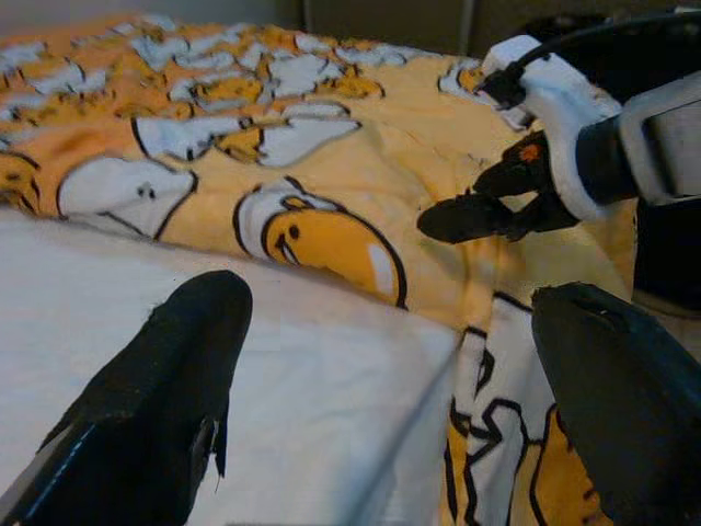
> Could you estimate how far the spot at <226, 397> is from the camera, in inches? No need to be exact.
3 inches
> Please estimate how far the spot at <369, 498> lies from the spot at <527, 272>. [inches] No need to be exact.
7 inches
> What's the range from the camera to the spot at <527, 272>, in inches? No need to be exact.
13 inches
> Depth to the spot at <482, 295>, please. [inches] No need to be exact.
13 inches
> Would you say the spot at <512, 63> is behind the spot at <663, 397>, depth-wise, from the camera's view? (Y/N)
Y
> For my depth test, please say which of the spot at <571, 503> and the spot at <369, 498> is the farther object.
the spot at <571, 503>
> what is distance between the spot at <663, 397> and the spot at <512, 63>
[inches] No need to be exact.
9 inches
